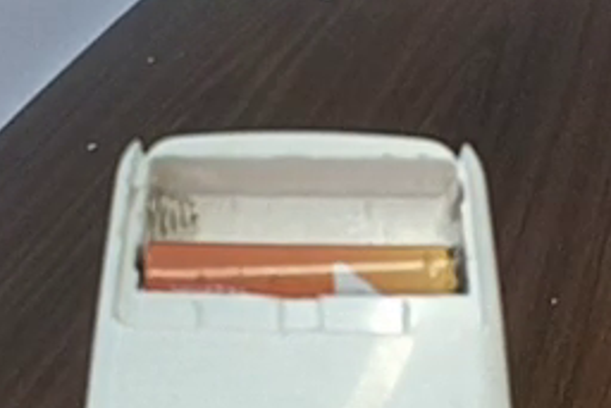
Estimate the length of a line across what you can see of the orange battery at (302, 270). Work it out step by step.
Actual size ≈ 4.3 cm
Edges: (144, 267), (456, 273)
Size in the image = √((456 - 144)² + (273 - 267)²) = 312 px
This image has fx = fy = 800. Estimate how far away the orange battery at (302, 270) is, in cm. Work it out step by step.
Depth = focal length · actual size / size in the image = 800 · 4.3 / 312 = 11.0 cm
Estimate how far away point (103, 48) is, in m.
0.702
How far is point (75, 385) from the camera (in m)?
0.334
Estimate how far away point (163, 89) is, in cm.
55.9
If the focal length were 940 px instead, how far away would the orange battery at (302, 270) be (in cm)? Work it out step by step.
Depth = focal length · actual size / size in the image = 940 · 4.3 / 312 = 13.0 cm
